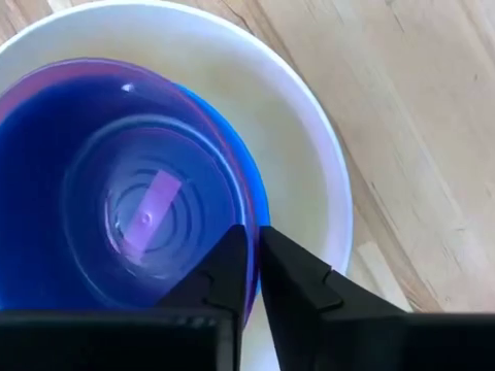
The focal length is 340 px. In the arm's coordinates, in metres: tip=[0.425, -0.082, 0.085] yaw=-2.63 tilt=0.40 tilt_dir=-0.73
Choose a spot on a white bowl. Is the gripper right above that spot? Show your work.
White bowl: at (298, 160)
Spot straight below the gripper: (260, 227)
Offset right in the image ≈ 0.020 m
Offset up in the image ≈ 0.035 m
Image right, in the arm's axes = (cos(yaw), sin(yaw)) = (cos(-2.63), sin(-2.63)) = (-0.872, -0.490)
Image up, in the arm's axes = (-sin(yaw), cos(yaw)) = (0.490, -0.872)
Move = offset right × image right + offset up × image up = 0.020 × (-0.872, -0.490) + 0.035 × (0.490, -0.872) = (0.000, -0.040) m
New position = tip + move = (0.425, -0.082) + (0.000, -0.040) = (0.425, -0.122) m
Length of the move = √(0.000² + (-0.040)²) = 0.040 m
Lined up (within 0.02 m)? 0.040 ≥ 0.02, so no
